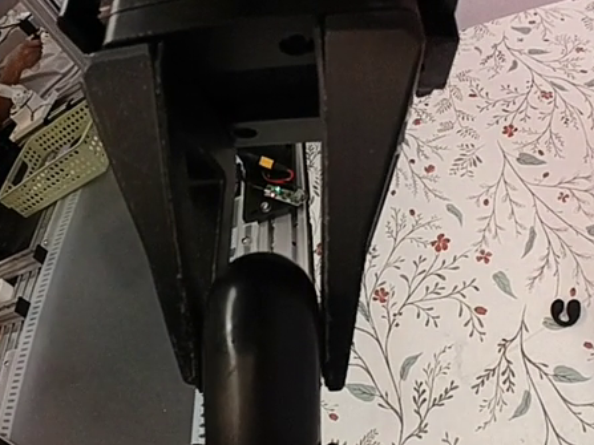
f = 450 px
distance camera pixel (196, 340)
Measure in centimetres. No need to be exact. Write numbers in words. Nine centimetres.
How far from pixel (489, 363) is pixel (199, 63)? Measure in centimetres. No need to be exact. Write numbers in words. Thirty-three centimetres.
Depth-wise, pixel (68, 319) or pixel (199, 63): which comes first? Pixel (199, 63).
Which is closer to where the photo was taken from, pixel (57, 100) or pixel (489, 363)? Pixel (489, 363).
Find which of pixel (456, 87) and pixel (120, 11) lies farther from the camera. Pixel (456, 87).
